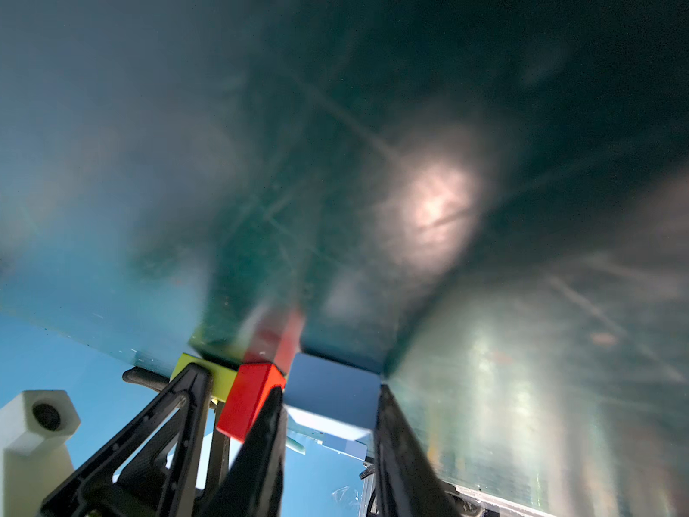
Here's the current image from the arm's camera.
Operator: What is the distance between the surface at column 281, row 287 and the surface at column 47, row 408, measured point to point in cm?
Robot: 19.7 centimeters
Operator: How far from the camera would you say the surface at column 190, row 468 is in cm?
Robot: 13.8 centimeters
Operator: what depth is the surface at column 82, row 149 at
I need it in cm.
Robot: 4.0 centimeters
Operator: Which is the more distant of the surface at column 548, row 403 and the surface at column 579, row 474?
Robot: the surface at column 579, row 474
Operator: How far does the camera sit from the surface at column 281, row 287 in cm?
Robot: 6.3 centimeters
